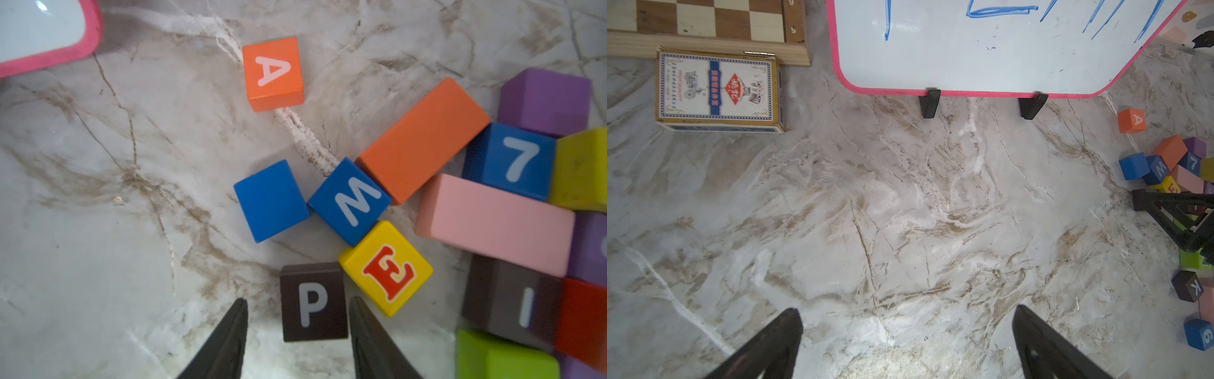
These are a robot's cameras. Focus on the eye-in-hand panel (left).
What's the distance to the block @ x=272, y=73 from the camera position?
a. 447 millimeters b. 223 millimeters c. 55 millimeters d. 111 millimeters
d
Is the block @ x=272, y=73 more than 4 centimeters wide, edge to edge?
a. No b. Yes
a
